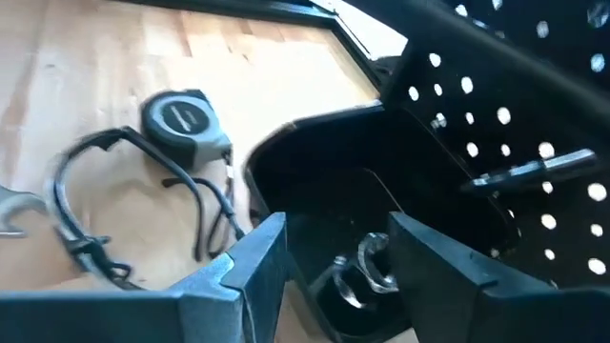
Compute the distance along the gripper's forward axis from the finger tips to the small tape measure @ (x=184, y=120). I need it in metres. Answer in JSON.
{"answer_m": 0.131}

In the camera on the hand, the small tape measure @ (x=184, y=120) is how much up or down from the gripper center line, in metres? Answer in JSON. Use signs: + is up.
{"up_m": 0.012}

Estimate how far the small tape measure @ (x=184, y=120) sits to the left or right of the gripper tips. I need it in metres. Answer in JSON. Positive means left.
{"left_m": 0.105}

